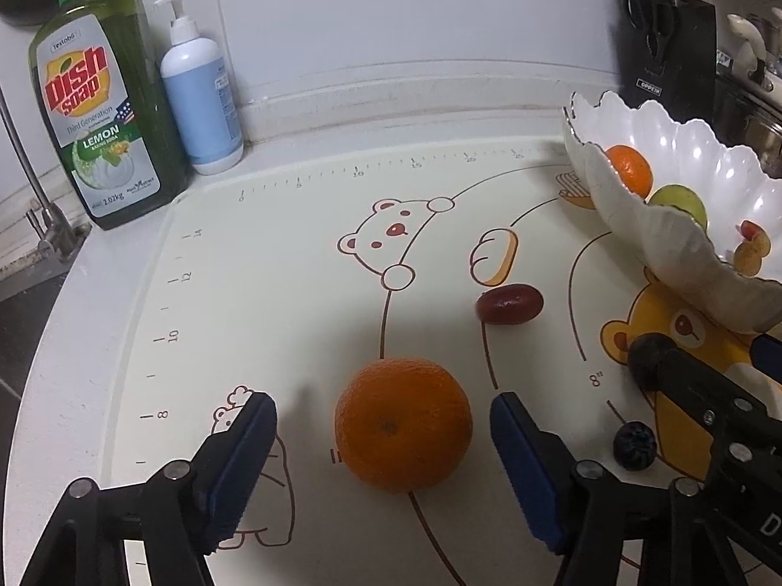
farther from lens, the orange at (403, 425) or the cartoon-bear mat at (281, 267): the cartoon-bear mat
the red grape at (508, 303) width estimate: 2.0 cm
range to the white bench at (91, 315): 20.3 cm
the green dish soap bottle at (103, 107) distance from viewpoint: 19.8 cm
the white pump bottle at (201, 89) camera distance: 25.2 cm
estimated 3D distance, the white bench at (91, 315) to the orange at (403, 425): 23.9 cm
